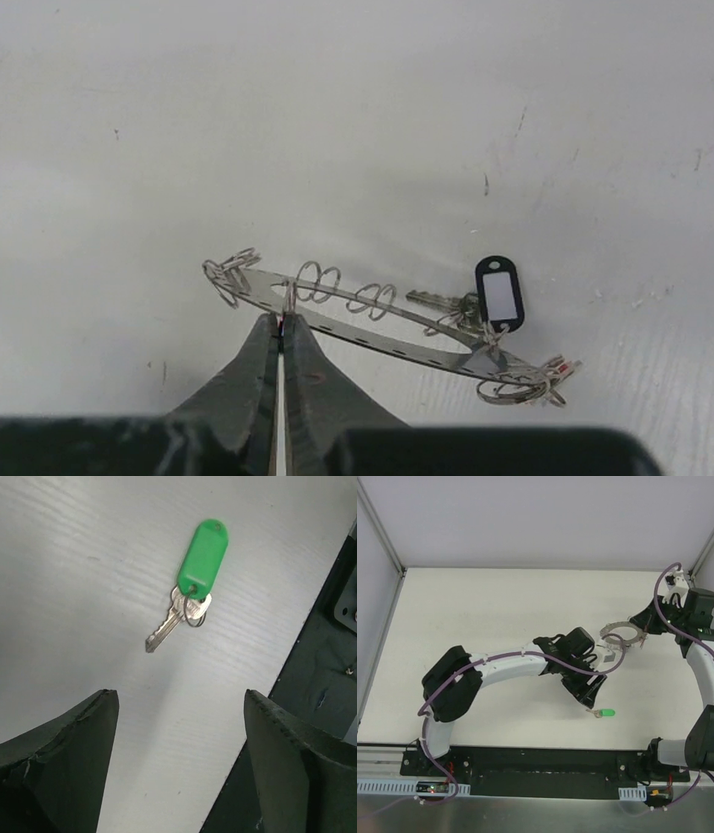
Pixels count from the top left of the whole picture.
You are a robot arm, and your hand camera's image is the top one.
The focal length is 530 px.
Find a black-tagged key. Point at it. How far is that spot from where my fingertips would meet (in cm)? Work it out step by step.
Where the fingertips would meet: pixel (282, 326), depth ≈ 14.9 cm
Black-tagged key: pixel (500, 298), depth ≈ 29.7 cm
Ahead = object depth − fingertip depth = 29.7 − 14.9 = 14.8 cm
Right of the fingertips ≈ 12.2 cm
Down from the fingertips ≈ 0.2 cm
Total distance = √(ahead² + right² + down²) = √(14.8² + 12.2² + 0.2²) = 19.2 cm
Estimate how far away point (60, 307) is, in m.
0.48
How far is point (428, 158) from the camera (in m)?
0.33
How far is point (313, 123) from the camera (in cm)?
37.3
